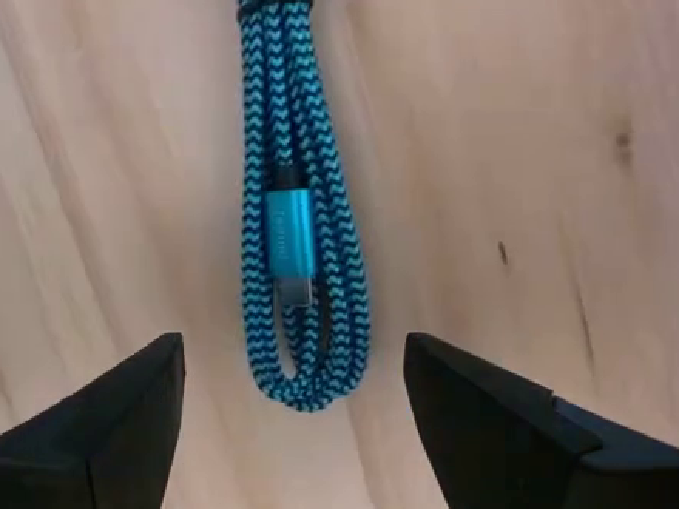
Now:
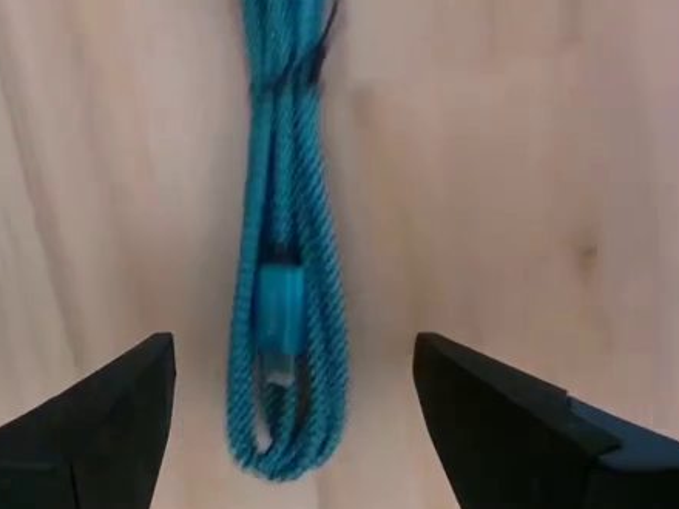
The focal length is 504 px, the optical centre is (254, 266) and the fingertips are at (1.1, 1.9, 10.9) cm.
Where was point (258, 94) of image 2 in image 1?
[246, 18]
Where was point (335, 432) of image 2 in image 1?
[359, 359]
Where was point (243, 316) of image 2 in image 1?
[253, 250]
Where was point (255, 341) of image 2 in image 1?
[269, 271]
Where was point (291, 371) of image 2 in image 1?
[310, 293]
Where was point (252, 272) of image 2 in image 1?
[258, 200]
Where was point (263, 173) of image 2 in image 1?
[258, 98]
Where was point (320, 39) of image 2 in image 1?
out of view
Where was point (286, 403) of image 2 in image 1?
[309, 328]
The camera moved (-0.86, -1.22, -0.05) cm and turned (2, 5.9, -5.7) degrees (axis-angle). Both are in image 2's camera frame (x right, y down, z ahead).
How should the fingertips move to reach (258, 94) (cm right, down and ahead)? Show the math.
In image 1: (246, 18)
Lens distortion: small
With the camera's turn undone = (246, 18) rotated by (-2, -5.9, 5.7) degrees = (218, 36)
Shift in y = 36 − 94 = -58 px
Pixels from centre = 36 − 266 = -230 px
Depth = (focal length × move down − pixels from centre × move ahead) / shift = (504 × (-1.22) − (-230) × (-0.05)) / (-58) = (-614.88 − 11.5) / (-58) = -626.38 / (-58) = 10.8 cm
Right of the camera = (x − centre x) × depth / focal length = (258 − 254) × 10.8 / 504 = 0.1 cm
Down from the camera = (y − centre y) × depth / focal length = (94 − 266) × 10.8 / 504 = -3.7 cm
Offset = (right, down, depth) − fingertips = (0.1, -3.7, 10.8) − (1.1, 1.9, 10.9) = (-1.0, -5.6, -0.1) cm
Would the fingertips close on that exact spot? no
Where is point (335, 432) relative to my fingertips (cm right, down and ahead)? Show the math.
In image 1: (359, 359)
Lens distortion: small
With the camera's turn undone = (359, 359) rotated by (-2, -5.9, 5.7) degrees = (296, 383)
Shift in y = 383 − 432 = -49 px
Pixels from centre = 383 − 266 = 117 px
Depth = (focal length × move down − pixels from centre × move ahead) / shift = (504 × (-1.22) − 117 × (-0.05)) / (-49) = (-614.88 − (-5.85)) / (-49) = -609.03 / (-49) = 12.4 cm
Right of the camera = (x − centre x) × depth / focal length = (335 − 254) × 12.4 / 504 = 2.0 cm
Down from the camera = (y − centre y) × depth / focal length = (432 − 266) × 12.4 / 504 = 4.1 cm
Offset = (right, down, depth) − fingertips = (2.0, 4.1, 12.4) − (1.1, 1.9, 10.9) = (0.9, 2.2, 1.5) cm
Would the fingertips close on that exact spot? no
